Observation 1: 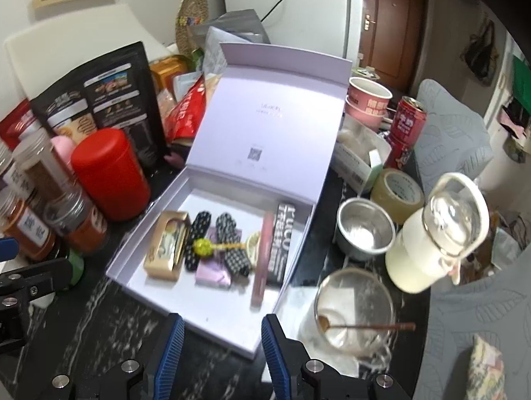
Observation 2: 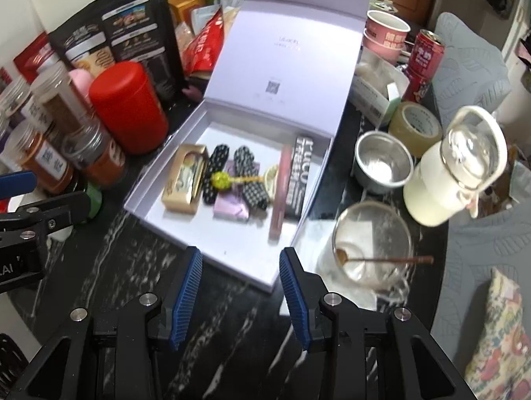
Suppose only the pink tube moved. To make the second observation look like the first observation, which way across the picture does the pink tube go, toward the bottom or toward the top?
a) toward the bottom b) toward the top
a
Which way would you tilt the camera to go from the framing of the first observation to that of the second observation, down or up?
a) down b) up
a
